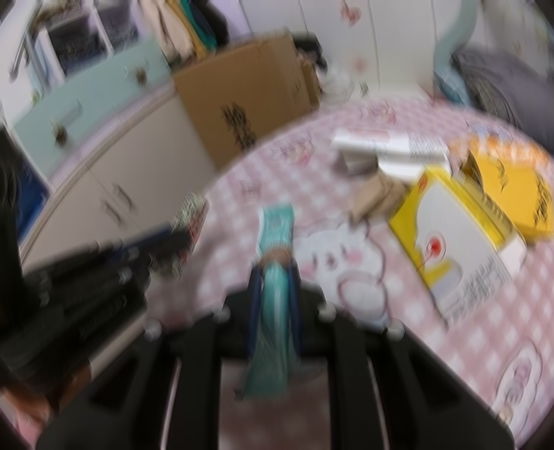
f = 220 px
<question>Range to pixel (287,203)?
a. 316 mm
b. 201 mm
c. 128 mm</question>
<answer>b</answer>
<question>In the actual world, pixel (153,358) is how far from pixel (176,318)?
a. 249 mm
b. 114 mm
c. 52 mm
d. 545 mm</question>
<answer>b</answer>
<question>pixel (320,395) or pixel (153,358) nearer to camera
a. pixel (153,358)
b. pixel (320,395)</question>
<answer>a</answer>
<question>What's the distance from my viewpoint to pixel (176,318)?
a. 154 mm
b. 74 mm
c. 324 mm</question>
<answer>a</answer>
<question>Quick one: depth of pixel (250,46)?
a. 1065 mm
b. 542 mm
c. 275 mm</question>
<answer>b</answer>
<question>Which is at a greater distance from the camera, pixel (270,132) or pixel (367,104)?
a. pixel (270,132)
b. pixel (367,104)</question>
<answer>a</answer>
